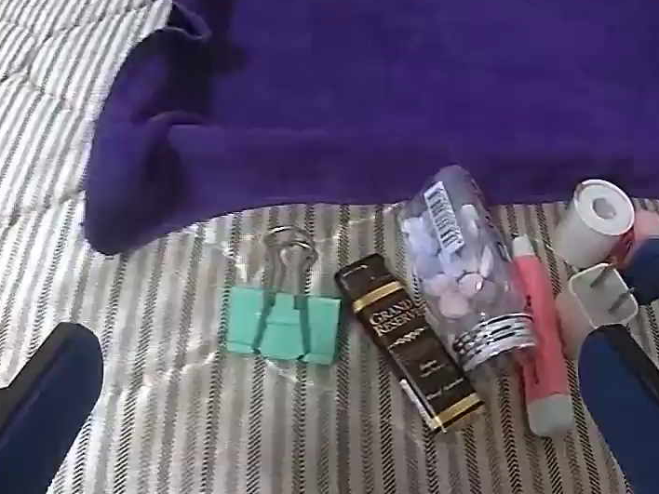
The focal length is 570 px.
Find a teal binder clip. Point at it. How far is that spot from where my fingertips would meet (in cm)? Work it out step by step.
Where the fingertips would meet: at (341, 312), depth ≈ 13.1 cm
Teal binder clip: at (275, 318), depth ≈ 20.6 cm
Ahead = object depth - fingertip depth = 20.6 - 13.1 = 7.5 cm
Right of the fingertips ≈ -2.4 cm
Down from the fingertips ≈ 2.3 cm
Distance = sqrt(ahead^2 + right^2 + down^2) = sqrt(7.5^2 + (-2.4)^2 + 2.3^2) = 8.2 cm
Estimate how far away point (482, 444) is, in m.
0.192
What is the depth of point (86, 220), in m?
0.209
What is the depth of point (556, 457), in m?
0.188
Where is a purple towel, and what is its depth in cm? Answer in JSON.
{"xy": [328, 59], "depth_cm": 31.6}
